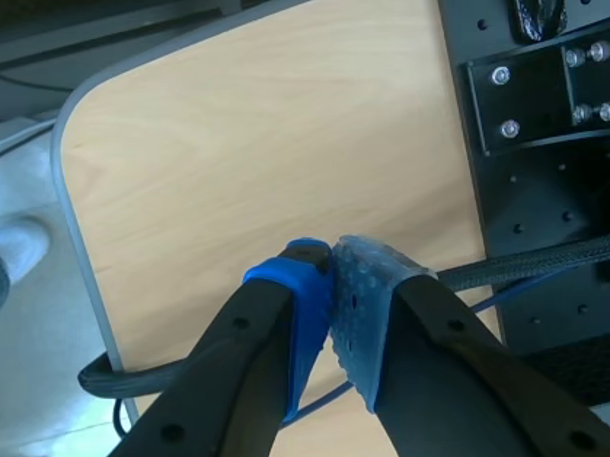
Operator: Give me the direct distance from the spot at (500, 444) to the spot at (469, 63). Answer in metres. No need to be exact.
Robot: 0.29
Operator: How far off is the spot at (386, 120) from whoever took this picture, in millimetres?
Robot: 340
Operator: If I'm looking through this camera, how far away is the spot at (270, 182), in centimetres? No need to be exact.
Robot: 34
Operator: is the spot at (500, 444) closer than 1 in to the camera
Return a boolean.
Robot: False
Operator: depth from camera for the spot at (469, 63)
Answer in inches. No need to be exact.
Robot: 13
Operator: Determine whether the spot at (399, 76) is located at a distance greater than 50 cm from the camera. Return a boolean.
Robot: False
